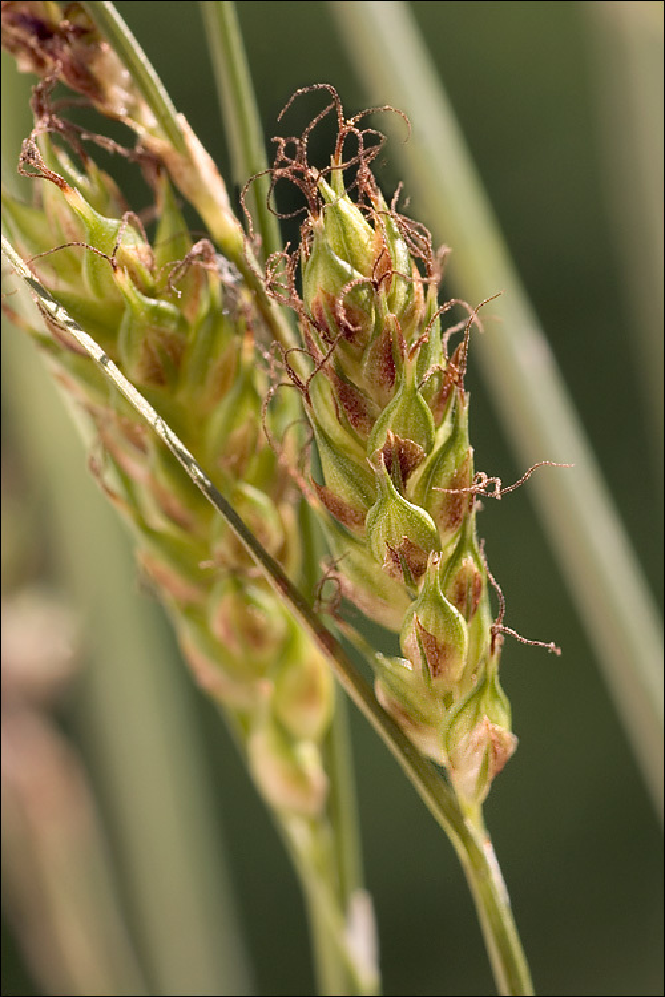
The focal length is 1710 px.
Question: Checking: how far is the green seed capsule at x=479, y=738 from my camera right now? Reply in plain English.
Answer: Roughly 0.05 m.

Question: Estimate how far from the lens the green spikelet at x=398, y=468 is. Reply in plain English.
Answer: Around 0.05 m.

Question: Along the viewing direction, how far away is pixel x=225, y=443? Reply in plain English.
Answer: 0.05 m from the camera.

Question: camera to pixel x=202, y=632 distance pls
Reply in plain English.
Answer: Around 0.06 m.

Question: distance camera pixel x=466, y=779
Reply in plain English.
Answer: Approximately 0.05 m.

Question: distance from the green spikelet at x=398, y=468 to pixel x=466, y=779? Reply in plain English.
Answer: roughly 0.01 m

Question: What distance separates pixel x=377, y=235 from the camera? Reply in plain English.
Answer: The camera is 0.05 m from pixel x=377, y=235.

